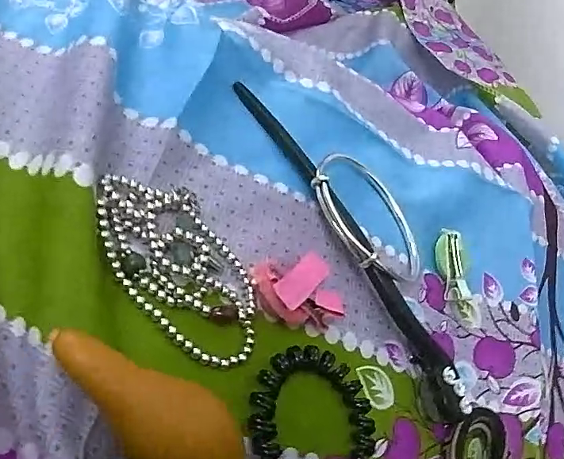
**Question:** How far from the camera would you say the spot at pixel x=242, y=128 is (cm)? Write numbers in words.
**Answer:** Twenty-one centimetres.

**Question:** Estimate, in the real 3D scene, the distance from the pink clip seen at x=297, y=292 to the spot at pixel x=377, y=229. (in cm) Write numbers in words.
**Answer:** Eight centimetres.

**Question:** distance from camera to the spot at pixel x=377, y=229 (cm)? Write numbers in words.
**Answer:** Twenty-three centimetres.

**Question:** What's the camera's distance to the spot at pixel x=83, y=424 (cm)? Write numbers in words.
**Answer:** Eleven centimetres.

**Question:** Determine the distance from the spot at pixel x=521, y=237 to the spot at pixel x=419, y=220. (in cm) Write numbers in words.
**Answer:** Seven centimetres.

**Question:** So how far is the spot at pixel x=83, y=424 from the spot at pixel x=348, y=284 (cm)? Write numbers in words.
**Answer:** Twelve centimetres.

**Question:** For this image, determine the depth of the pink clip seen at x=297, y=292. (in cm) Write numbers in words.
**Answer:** Sixteen centimetres.

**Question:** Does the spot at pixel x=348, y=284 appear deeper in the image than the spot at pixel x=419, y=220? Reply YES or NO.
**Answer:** NO.

